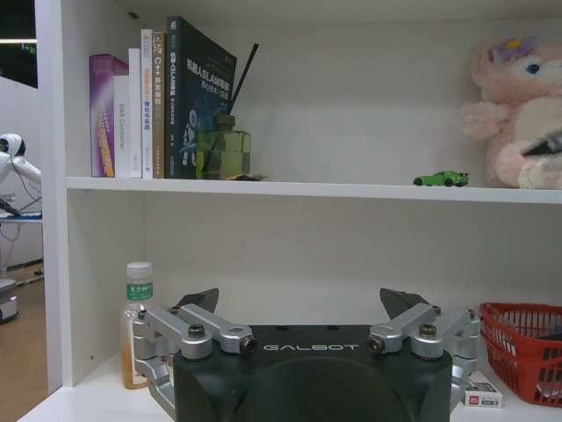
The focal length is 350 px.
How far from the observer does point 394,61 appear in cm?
68.3

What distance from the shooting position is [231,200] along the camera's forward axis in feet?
2.456

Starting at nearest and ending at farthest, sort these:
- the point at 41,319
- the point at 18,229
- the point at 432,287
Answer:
the point at 432,287 → the point at 41,319 → the point at 18,229

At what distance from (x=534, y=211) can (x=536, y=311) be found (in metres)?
0.200

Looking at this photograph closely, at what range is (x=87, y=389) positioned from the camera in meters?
0.559

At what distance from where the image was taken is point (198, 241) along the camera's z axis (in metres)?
0.766

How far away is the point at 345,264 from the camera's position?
733 mm

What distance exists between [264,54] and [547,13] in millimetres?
527

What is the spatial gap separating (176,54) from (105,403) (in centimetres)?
55.5

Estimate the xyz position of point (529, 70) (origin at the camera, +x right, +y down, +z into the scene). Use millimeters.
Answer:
(413, -242, 571)

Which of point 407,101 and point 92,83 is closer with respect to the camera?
point 92,83

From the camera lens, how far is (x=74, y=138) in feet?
1.793

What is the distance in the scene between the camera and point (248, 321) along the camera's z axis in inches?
30.30

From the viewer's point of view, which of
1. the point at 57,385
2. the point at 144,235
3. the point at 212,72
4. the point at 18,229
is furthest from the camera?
the point at 18,229

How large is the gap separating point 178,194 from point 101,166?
0.196 metres

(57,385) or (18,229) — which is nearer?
(57,385)

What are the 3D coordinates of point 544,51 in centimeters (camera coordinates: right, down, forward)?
(43.5, -27.3, 57.0)

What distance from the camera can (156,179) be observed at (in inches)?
20.33

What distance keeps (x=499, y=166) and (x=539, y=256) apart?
271 mm

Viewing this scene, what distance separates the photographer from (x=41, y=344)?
2.211 metres

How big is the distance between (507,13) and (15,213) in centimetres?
373.5

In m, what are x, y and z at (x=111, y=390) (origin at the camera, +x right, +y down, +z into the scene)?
(-0.280, 0.285, 0.561)

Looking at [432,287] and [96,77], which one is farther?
[432,287]
